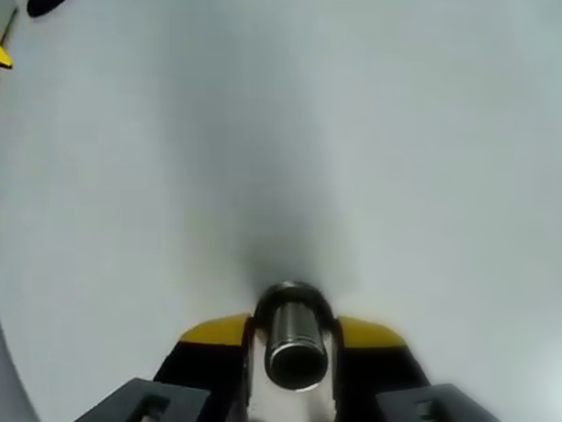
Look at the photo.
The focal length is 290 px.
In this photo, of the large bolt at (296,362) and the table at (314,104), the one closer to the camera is the large bolt.
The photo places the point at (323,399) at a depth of 0.138 m.
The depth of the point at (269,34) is 0.159 m.
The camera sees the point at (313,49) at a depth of 0.157 m.
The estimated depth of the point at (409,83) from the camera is 0.154 m.
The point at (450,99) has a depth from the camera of 0.153 m.
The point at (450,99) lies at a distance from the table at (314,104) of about 0.091 m.
